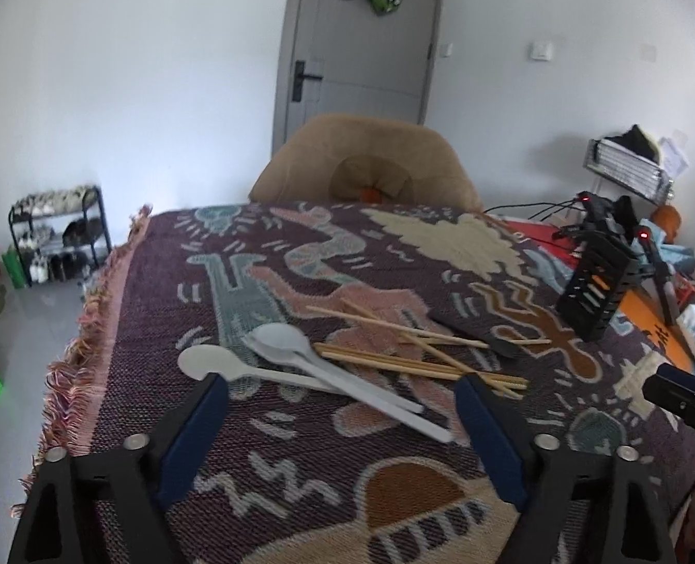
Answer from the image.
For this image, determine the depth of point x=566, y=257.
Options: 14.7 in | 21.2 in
21.2 in
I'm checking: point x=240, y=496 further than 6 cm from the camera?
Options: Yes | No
Yes
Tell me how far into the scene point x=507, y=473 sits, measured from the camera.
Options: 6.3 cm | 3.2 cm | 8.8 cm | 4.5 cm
6.3 cm
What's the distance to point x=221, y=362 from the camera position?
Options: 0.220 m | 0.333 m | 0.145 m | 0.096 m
0.220 m
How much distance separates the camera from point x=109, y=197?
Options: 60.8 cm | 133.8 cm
133.8 cm
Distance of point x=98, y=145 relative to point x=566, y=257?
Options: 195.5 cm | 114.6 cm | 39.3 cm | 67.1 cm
195.5 cm
